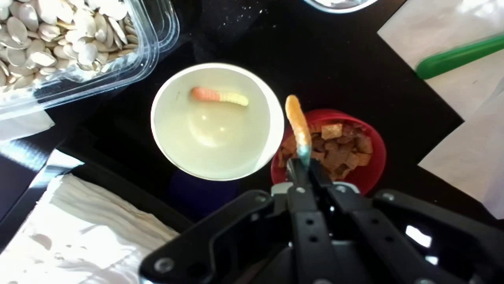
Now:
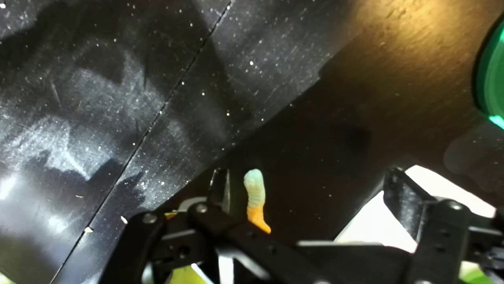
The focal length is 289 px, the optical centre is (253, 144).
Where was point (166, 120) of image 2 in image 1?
out of view
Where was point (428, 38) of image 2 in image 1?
out of view
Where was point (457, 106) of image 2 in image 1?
out of view
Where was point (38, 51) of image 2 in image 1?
out of view
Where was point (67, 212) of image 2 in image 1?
out of view
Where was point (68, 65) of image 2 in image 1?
out of view
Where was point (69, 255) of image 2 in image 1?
out of view
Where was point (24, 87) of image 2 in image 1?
out of view
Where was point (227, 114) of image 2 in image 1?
out of view
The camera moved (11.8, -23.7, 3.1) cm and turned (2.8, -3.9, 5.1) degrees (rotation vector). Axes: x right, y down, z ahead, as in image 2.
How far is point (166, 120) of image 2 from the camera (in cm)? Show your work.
Same point in image 1: out of view, so can't triangulate
Estimated depth ≈ 16.6 cm
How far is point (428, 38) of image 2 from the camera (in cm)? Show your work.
Same point in image 1: out of view, so can't triangulate
Estimated depth ≈ 14.5 cm
